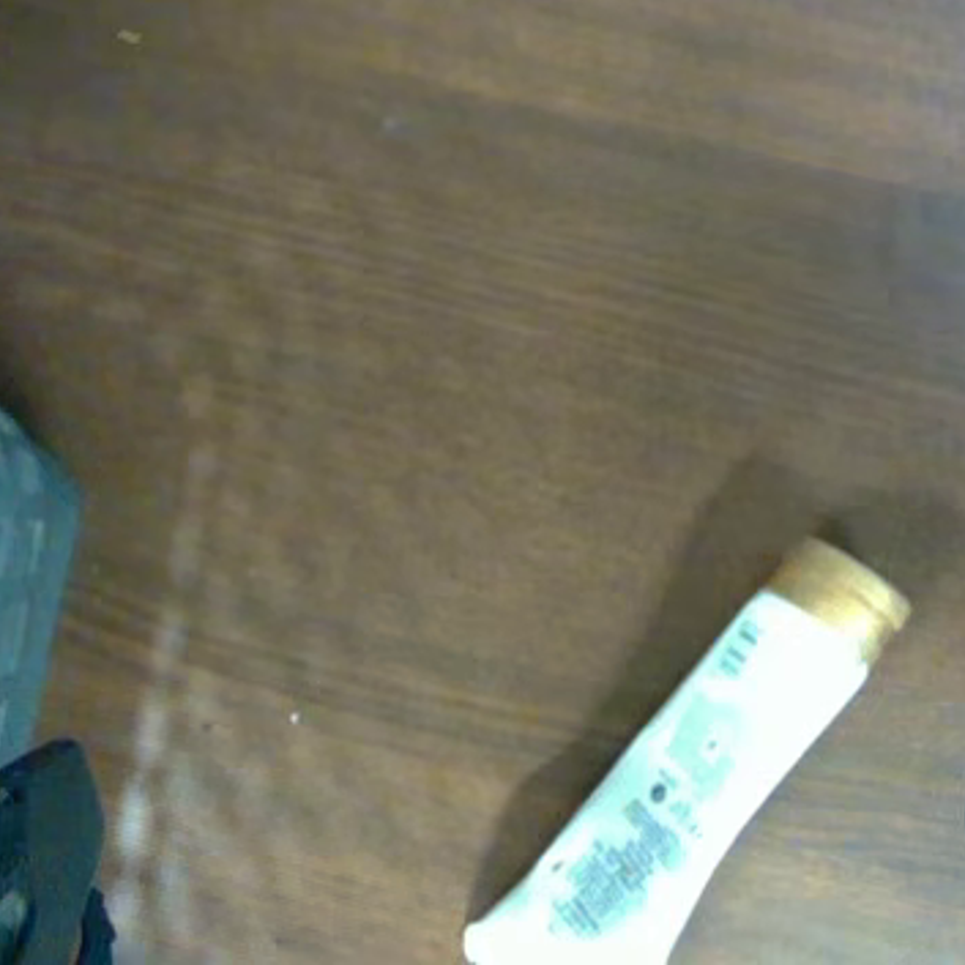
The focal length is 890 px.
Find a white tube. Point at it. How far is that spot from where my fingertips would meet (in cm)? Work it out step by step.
Where the fingertips would meet: pixel (530, 788), depth ≈ 9.5 cm
White tube: pixel (597, 908), depth ≈ 31.4 cm
Forward = object depth − fingertip depth = 31.4 − 9.5 = 21.9 cm
Right of the fingertips ≈ 2.1 cm
Down from the fingertips ≈ 12.1 cm
Straight-line distance = √(forward² + right² + down²) = √(21.9² + 2.1² + 12.1²) = 25.1 cm
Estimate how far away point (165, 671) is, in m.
0.366
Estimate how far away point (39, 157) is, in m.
0.389
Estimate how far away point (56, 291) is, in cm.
38.3
